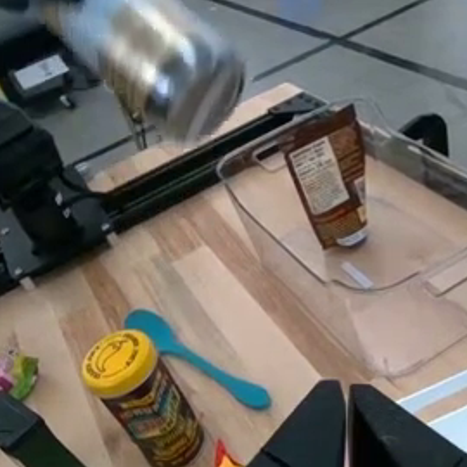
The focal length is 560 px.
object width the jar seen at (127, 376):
4cm
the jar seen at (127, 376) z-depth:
35cm
